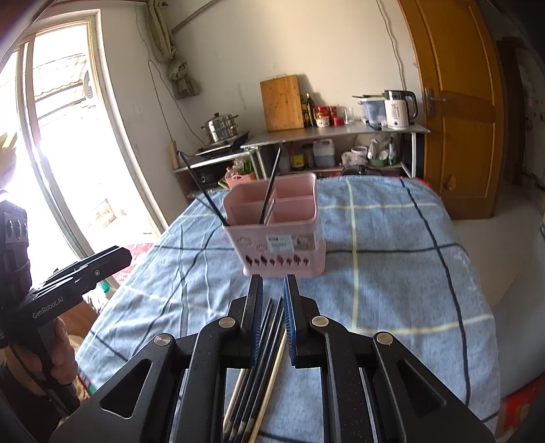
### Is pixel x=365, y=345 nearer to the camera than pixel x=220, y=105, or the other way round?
Pixel x=365, y=345

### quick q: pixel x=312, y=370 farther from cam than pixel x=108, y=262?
Yes

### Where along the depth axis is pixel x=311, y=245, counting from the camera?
306 mm

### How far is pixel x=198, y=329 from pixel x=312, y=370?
189 mm

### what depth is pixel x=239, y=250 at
350 mm

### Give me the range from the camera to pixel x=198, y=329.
298 mm

